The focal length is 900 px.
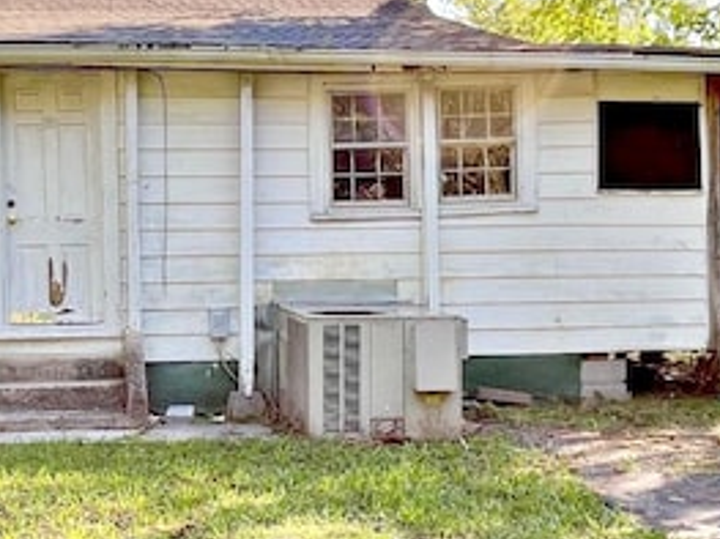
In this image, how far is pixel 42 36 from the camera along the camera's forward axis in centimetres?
601

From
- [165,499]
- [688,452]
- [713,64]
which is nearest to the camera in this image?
[165,499]

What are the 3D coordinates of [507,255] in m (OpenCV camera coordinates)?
(1.06, -0.10, 7.11)

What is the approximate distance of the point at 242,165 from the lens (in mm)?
6448

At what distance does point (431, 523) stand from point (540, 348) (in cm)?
338

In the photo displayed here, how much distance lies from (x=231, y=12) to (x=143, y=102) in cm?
165

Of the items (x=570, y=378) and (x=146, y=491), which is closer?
(x=146, y=491)

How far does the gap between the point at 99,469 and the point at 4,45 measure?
9.59ft

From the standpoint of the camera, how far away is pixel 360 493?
14.4ft

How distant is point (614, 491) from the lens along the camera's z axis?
4.76 m

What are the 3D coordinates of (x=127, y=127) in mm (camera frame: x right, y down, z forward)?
(-1682, -1026, 6250)

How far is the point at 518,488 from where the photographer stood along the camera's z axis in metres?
4.64

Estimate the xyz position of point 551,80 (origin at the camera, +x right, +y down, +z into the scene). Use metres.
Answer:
(1.38, -1.42, 7.16)

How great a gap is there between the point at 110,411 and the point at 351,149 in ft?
8.71

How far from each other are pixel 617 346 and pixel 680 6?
629cm

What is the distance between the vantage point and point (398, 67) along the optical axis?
261 inches

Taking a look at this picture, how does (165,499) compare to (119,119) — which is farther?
(119,119)

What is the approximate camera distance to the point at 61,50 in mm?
5692

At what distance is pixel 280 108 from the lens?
21.8 ft

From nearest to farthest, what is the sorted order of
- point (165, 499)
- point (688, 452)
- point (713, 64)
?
point (165, 499) < point (688, 452) < point (713, 64)

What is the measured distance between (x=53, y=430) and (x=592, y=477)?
3.17m

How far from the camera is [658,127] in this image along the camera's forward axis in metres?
7.51

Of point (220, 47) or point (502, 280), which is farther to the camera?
point (502, 280)
